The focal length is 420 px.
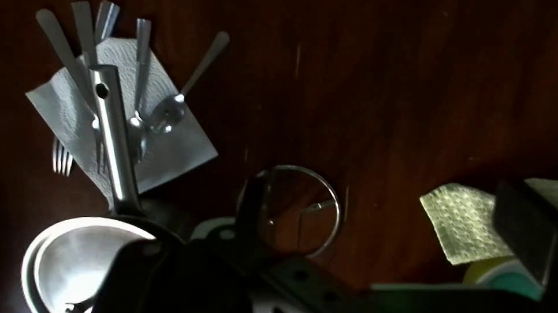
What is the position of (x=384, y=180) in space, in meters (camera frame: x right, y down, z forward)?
(0.125, 0.028, 0.495)

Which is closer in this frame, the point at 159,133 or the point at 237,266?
the point at 237,266

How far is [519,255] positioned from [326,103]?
345mm

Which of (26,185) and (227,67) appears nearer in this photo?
(227,67)

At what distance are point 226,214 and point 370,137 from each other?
0.639 feet

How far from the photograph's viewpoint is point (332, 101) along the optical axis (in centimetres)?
47.1

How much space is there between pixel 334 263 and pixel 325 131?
0.169 metres

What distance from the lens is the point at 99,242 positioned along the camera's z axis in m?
0.437

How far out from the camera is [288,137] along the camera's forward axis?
48.5cm

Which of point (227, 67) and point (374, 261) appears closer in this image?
point (227, 67)

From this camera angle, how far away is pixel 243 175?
0.502 meters

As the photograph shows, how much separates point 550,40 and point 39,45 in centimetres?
55.2

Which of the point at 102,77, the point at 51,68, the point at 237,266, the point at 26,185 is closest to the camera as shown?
the point at 237,266

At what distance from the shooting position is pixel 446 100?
464mm

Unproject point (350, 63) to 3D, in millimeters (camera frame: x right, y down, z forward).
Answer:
(78, -102, 457)

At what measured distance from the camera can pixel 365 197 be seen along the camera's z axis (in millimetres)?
502

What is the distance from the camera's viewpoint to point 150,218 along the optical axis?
0.450 metres

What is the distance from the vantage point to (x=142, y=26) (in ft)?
1.491

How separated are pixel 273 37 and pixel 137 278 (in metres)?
0.388

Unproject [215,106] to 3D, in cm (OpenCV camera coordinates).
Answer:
(-7.1, -5.6, 47.9)

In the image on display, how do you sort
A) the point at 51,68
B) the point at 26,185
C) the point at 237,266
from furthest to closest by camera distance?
1. the point at 26,185
2. the point at 51,68
3. the point at 237,266

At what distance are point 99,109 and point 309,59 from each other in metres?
0.216

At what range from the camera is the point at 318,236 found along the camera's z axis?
0.518 metres
